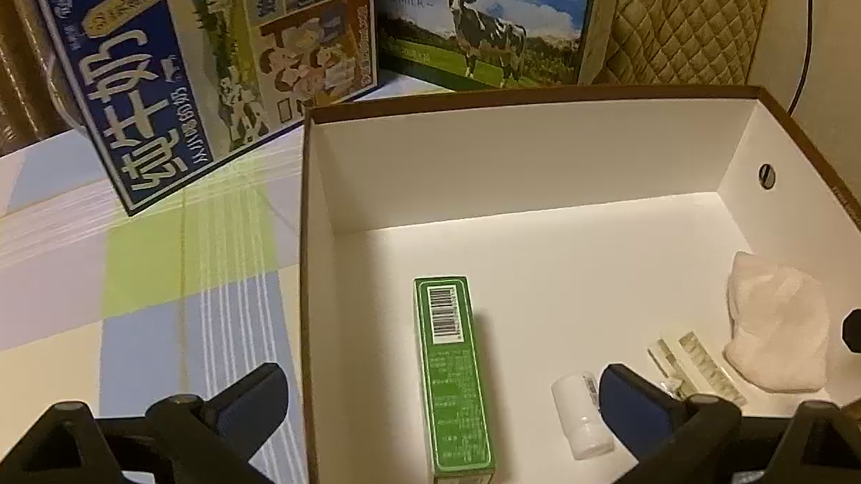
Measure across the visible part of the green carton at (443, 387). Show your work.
True size ≈ 3.0 cm
Edge pixels: (421, 390), (481, 383)
Size in the image = √((481 - 421)² + (390 - 383)²) = 60 px
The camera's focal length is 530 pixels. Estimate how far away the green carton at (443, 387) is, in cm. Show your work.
Distance = focal length × true size / size in the image = 530 × 3.0 / 60 = 26.5 cm
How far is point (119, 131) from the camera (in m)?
0.35
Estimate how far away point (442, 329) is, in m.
0.28
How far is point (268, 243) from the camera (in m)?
0.39
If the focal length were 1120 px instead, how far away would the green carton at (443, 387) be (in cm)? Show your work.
Distance = focal length × true size / size in the image = 1120 × 3.0 / 60 = 56.0 cm
